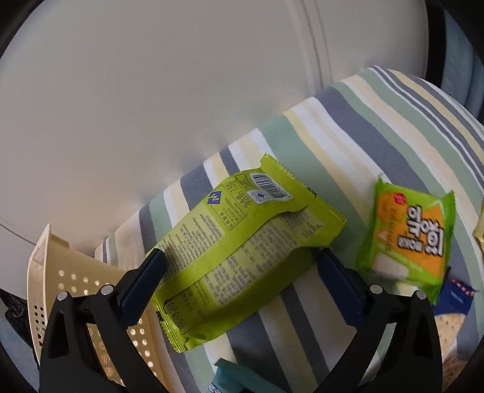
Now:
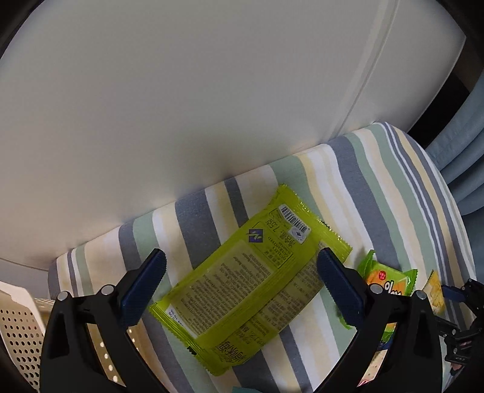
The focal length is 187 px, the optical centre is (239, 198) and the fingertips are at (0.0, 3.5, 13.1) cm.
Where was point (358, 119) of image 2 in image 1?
[343, 69]
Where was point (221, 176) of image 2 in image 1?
[217, 146]
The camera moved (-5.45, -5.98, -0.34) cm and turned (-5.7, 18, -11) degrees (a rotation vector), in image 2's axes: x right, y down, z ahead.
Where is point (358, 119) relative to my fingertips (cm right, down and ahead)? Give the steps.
Same point in image 1: (343, 69)
Lens distortion: too large to triangulate
Depth ≈ 19.1 cm
Right of the camera ≈ 15.5 cm
Down from the camera ≈ -10.3 cm
From the fingertips = (right, down, depth) − fingertips = (15.5, -10.3, 19.1) − (0.0, 3.5, 13.1) = (15.5, -13.8, 6.0) cm
Is that point where the fingertips would close? no
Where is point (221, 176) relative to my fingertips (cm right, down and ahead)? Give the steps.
Same point in image 1: (217, 146)
Lens distortion: small
Without the rotation = (217, 146) rotated by (5.7, -18, 11) degrees = (165, 110)
Disparity in y = 110 − 176 = -66 px
Pixels from centre = 110 − 198 = -88 px
Depth = (focal length × move down − pixels from centre × move ahead) / disparity = (187 × (-5.98) − (-88) × (-0.34)) / (-66) = (-1118.26 − 29.92) / (-66) = -1148.18 / (-66) = 17.4 cm
Right of the camera = (x − centre x) × depth / focal length = (221 − 239) × 17.4 / 187 = -1.7 cm
Down from the camera = (y − centre y) × depth / focal length = (176 − 198) × 17.4 / 187 = -2.0 cm
From the fingertips = (right, down, depth) − fingertips = (-1.7, -2.0, 17.4) − (0.0, 3.5, 13.1) = (-1.7, -5.5, 4.3) cm
Is that point where the fingertips would close? no
